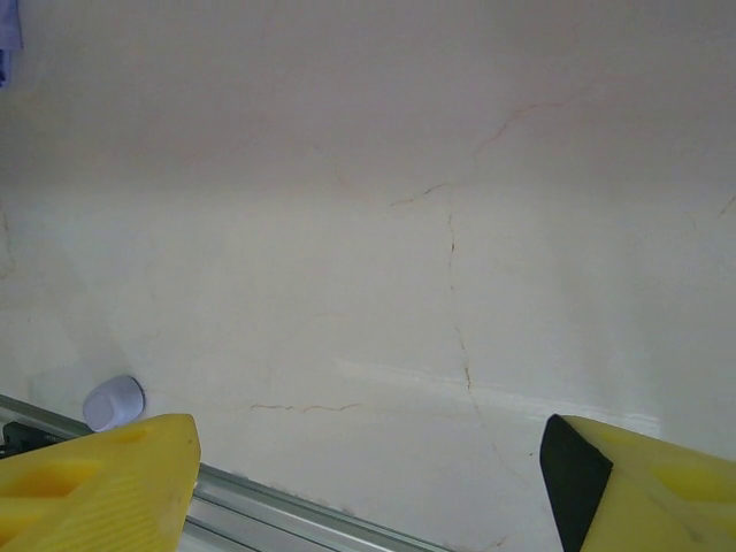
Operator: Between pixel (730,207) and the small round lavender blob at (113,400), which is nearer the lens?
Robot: pixel (730,207)
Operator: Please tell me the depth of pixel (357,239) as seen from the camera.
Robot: 278 mm
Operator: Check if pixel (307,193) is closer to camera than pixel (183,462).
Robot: no
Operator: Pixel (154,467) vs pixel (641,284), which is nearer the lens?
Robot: pixel (154,467)
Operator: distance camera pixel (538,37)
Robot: 217 mm
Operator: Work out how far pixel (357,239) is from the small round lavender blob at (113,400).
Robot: 267 mm
